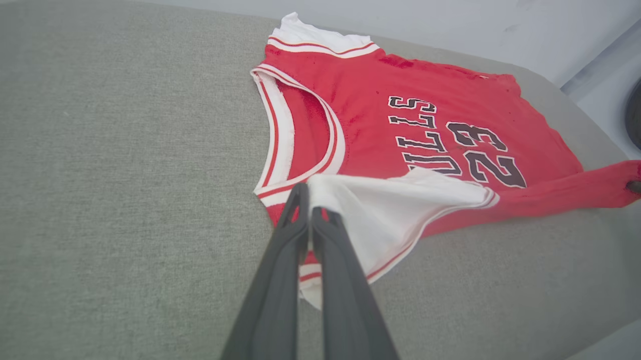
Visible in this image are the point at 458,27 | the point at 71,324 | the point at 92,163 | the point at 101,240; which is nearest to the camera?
the point at 71,324

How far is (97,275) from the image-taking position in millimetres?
147

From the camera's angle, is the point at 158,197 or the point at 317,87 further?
the point at 317,87

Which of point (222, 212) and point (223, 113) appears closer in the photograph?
point (222, 212)

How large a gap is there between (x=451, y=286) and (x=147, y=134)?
29.2 cm

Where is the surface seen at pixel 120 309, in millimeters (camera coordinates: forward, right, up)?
(143, -123, -84)

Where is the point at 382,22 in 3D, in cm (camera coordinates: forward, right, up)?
(61.8, 15.7, 38.5)

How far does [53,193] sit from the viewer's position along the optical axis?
16.3 centimetres

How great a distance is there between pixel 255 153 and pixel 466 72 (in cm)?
39.1

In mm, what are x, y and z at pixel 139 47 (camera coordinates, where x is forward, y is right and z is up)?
(268, -205, 142)

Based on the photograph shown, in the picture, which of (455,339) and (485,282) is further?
(485,282)

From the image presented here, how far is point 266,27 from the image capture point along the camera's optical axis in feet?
1.19

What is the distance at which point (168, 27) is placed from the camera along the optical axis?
30.7cm

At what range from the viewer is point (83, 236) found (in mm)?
154

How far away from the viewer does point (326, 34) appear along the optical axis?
1.179 feet

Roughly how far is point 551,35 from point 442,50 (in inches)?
23.76

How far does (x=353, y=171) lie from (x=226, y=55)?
21.2 centimetres

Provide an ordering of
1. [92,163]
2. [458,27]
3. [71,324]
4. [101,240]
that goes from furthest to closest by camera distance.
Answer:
[458,27]
[92,163]
[101,240]
[71,324]

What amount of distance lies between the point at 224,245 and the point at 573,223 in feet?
1.30

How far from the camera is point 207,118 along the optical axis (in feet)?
0.75

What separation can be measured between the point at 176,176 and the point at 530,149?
0.43m

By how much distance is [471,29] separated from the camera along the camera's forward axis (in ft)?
2.23

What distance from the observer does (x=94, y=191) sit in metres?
0.17
